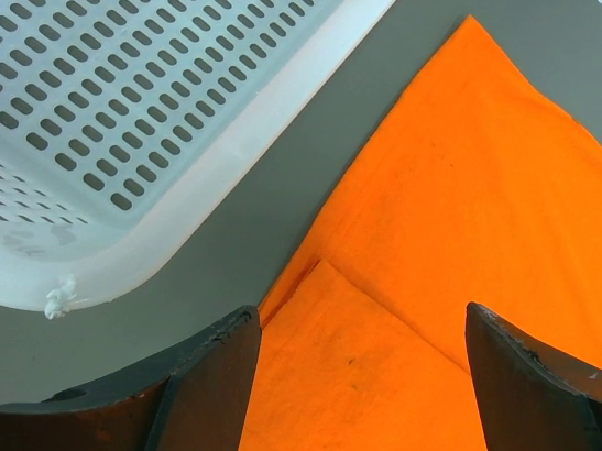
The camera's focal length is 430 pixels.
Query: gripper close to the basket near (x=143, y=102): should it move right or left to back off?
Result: Right.
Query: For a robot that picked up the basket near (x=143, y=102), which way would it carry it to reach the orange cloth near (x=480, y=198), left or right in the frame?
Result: Right.
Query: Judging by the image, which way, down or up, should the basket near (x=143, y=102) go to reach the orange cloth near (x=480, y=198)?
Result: Down.
